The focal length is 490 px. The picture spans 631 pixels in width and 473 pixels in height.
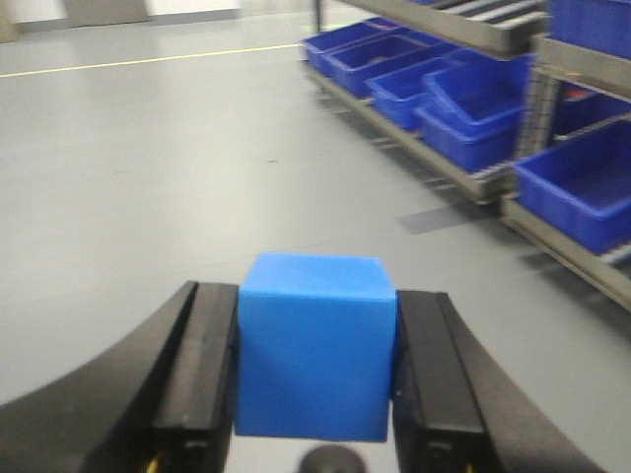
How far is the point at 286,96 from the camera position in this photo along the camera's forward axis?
122.75 inches

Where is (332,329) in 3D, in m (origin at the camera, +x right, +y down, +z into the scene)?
(0.006, 0.026, 0.110)

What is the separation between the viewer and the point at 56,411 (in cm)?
7.1

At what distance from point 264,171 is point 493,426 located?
2.205 metres

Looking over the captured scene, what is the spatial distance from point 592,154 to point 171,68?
2968 millimetres

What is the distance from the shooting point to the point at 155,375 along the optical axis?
0.085m

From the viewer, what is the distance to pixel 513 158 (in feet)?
5.841

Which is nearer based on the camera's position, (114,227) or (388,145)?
(114,227)

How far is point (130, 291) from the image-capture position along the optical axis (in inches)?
62.71

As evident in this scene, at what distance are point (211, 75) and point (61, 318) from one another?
2.405m

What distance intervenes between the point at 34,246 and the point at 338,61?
1639 millimetres

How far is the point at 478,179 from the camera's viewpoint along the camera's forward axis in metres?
1.748

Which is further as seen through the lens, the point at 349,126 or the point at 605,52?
the point at 349,126

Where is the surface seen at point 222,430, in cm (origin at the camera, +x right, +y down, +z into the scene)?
(-1.5, 4.0, 8.9)

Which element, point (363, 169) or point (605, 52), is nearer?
point (605, 52)

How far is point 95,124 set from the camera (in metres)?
2.784

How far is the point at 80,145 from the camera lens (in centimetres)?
256.3

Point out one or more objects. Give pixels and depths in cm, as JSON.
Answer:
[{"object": "blue block", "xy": [313, 345], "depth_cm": 11.1}]
